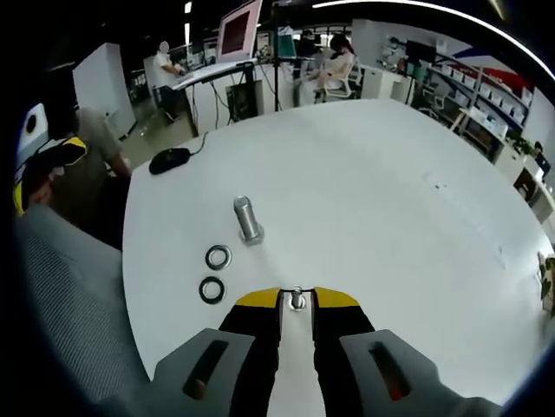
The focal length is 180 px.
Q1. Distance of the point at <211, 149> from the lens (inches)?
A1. around 15.3 in

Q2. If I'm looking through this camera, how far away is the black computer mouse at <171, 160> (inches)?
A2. around 13.3 in

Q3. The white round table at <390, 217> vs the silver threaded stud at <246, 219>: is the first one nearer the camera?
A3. no

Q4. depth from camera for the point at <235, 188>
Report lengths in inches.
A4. around 11.8 in

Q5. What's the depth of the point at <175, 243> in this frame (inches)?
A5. around 8.9 in

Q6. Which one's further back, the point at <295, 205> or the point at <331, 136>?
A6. the point at <331, 136>

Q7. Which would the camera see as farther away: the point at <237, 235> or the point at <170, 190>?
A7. the point at <170, 190>

